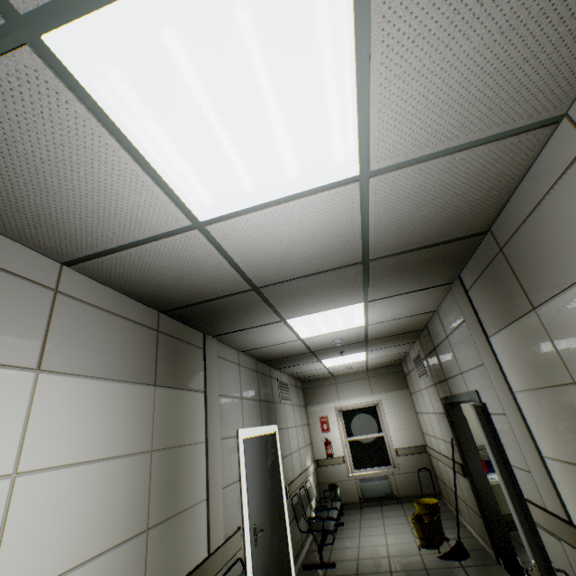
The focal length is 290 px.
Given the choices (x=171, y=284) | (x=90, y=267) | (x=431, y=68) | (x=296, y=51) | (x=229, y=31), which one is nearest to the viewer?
(x=229, y=31)

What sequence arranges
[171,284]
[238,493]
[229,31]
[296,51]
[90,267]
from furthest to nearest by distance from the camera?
1. [238,493]
2. [171,284]
3. [90,267]
4. [296,51]
5. [229,31]

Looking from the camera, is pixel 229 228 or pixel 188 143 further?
pixel 229 228

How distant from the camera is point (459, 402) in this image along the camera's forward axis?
408 cm

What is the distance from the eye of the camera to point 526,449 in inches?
99.6

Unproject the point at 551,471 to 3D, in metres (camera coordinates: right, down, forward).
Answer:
(2.08, 1.45, 2.28)

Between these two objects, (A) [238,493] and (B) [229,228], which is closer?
(B) [229,228]

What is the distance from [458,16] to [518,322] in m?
2.10

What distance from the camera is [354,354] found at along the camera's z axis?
6094mm

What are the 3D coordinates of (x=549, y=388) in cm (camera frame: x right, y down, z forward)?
(187, 72, 206)

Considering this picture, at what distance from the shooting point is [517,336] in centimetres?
229

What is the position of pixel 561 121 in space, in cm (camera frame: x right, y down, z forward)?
(139, -84, 146)

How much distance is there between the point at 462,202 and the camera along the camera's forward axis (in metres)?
1.92

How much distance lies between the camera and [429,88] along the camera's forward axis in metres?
1.20

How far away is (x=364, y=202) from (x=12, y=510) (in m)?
2.42

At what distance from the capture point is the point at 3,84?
38.2 inches

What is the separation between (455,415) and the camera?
4684mm

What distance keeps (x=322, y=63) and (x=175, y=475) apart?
3.05m

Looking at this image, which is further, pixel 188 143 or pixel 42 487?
pixel 42 487

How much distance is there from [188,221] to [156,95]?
28.3 inches

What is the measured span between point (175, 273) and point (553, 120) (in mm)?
2430

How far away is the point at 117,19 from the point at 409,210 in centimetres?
171

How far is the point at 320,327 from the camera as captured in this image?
399 centimetres
